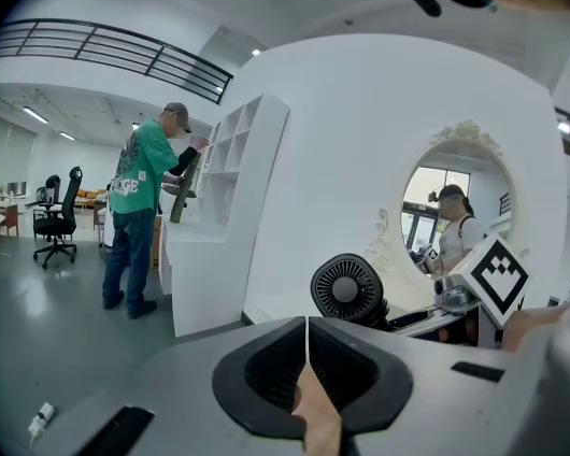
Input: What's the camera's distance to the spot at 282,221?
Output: 1.078 m from the camera.
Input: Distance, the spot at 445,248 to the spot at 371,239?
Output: Around 0.307 m.
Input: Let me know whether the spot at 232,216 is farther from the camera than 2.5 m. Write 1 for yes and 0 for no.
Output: 0
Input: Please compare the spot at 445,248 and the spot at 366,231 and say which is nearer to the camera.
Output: The spot at 445,248 is in front.
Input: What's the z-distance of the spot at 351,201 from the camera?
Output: Its depth is about 0.740 m.
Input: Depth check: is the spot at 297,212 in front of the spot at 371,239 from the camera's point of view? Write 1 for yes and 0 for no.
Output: 0
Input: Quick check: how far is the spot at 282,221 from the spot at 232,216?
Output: 0.347 m
